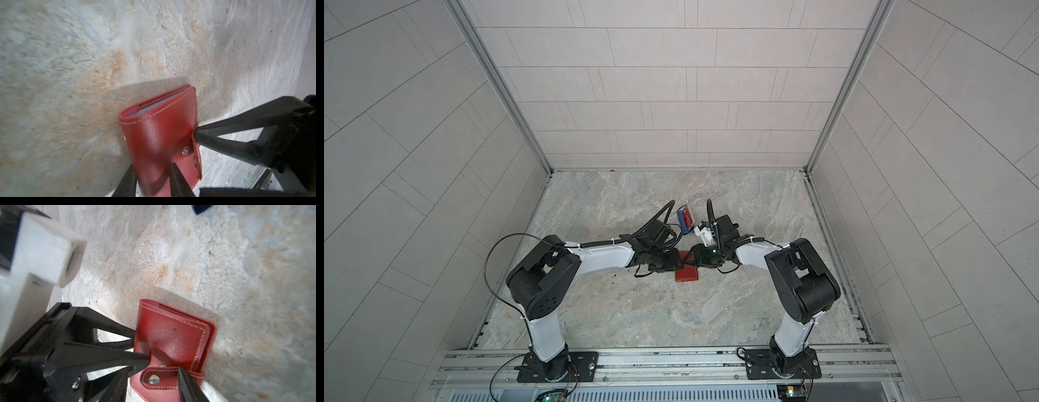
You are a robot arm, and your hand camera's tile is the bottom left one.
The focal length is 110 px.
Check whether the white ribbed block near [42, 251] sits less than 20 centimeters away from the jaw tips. yes
